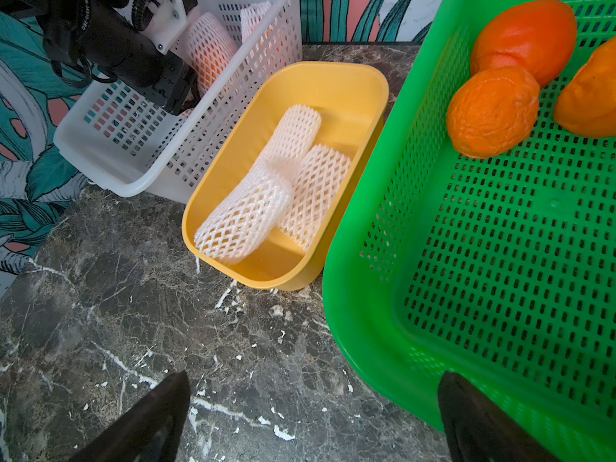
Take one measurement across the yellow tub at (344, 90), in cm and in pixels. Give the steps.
Physical span ≈ 24.6 cm
Opposite edges: (236, 280), (329, 62)
Span in pixels = √((329 - 236)² + (280 - 62)²) = 237 px
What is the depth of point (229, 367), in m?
0.271
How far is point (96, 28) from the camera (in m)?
0.252
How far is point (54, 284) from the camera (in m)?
0.418
